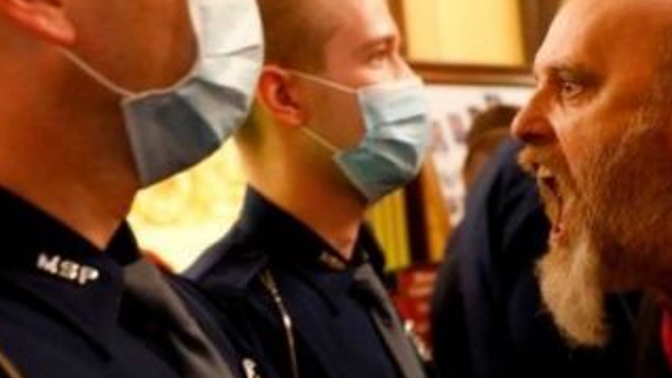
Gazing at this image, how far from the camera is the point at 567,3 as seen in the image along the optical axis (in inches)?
89.0

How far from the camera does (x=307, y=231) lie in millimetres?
2364

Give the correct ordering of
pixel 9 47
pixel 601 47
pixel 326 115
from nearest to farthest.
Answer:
1. pixel 9 47
2. pixel 601 47
3. pixel 326 115

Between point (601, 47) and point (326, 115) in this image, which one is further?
point (326, 115)

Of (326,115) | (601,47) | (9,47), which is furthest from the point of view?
(326,115)

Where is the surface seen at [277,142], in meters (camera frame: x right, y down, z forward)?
(-0.10, -0.08, 2.51)

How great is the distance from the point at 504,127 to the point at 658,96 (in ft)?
8.12

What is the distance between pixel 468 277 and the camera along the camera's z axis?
2996 mm

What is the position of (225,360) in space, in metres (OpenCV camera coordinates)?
(-0.12, 0.18, 1.58)

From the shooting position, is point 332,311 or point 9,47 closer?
point 9,47

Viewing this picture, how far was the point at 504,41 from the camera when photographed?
7.40m

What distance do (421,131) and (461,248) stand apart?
1.82ft

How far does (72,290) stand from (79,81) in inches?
7.9

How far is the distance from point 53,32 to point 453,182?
4.41m

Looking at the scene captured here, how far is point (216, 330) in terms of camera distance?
1.70m

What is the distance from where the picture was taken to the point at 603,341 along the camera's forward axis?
227 centimetres

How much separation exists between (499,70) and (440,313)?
9.50 ft

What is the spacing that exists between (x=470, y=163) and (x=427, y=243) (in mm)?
1245

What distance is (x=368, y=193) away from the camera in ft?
8.28

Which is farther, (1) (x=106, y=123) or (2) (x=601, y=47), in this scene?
(2) (x=601, y=47)

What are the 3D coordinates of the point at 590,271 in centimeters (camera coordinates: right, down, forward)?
(37, 12, 212)

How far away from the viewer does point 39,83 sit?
1347mm

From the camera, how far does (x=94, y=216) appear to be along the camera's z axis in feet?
4.59
